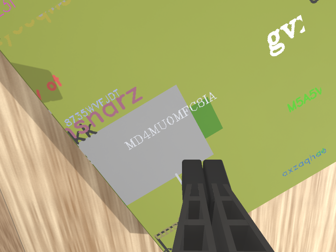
Q: Compute the depth of the spot at (314, 148) in camera coordinates.
A: That's 14.3 centimetres.
Q: Does the spot at (10, 151) lie farther from the camera than the spot at (101, 101)?
A: yes
Q: Estimate how far from the lens the box at (183, 91) is.
A: That's 11.7 centimetres.
Q: Which is at less depth: the spot at (297, 193) or the spot at (130, 197)?
A: That would be the spot at (130, 197).
